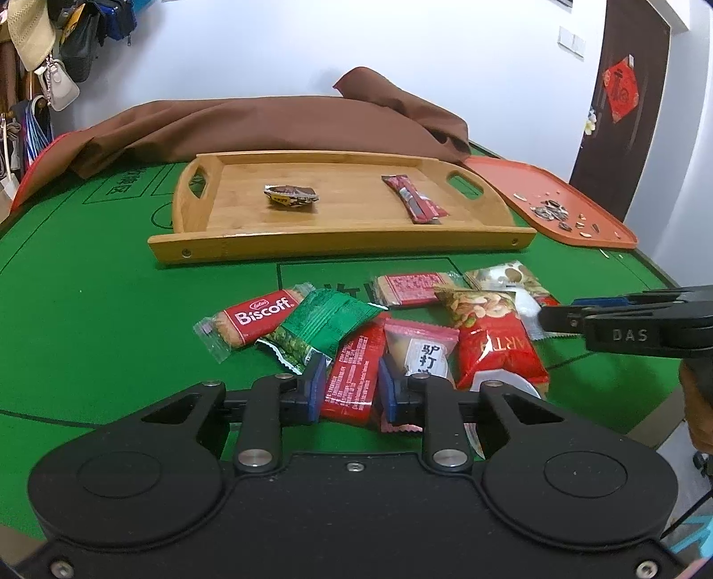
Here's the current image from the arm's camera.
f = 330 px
**Work out whether the point at x=577, y=203 or the point at x=341, y=406 is the more distant one. Tell me briefly.**
The point at x=577, y=203 is further.

**If I'm looking through this camera, how far away is the point at x=402, y=242? Tell me briefly.**
About 11.5 inches from the camera.

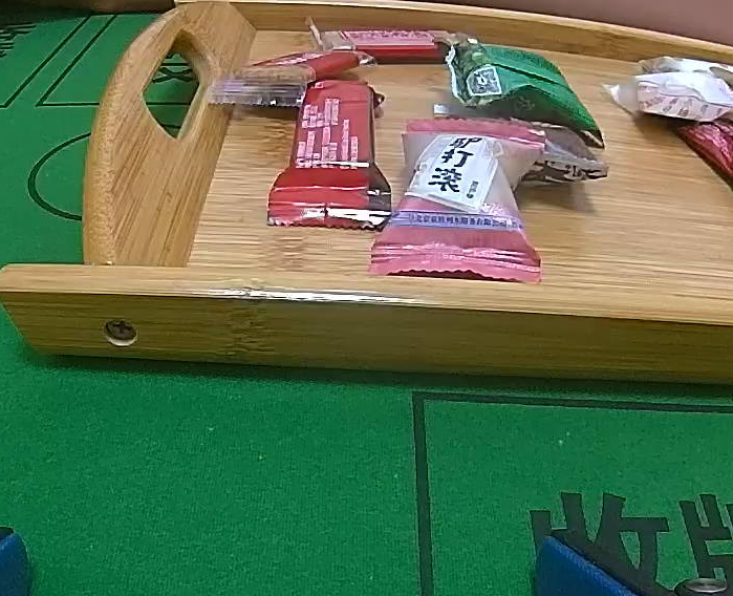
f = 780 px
**Work out whether the point at x=68, y=150 or the point at x=499, y=554 is the more distant one. Tell me briefly.**
The point at x=68, y=150 is further.

**If I'm looking through this camera, how far away is the point at x=128, y=181? Tell me briefly.**
About 8.4 inches from the camera.

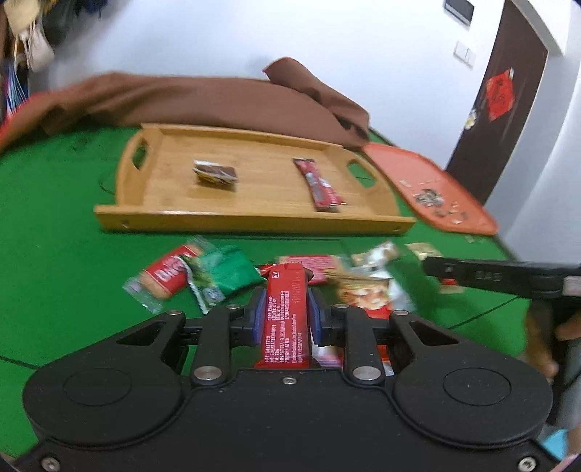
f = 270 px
**Work out whether the point at x=135, y=201 or the point at x=203, y=22 is the more distant one. Tell me briefly.**
The point at x=203, y=22 is further.

**If I'm looking through this camera, how far away is the point at x=349, y=36? Tell me briefly.**
About 34.6 inches from the camera.

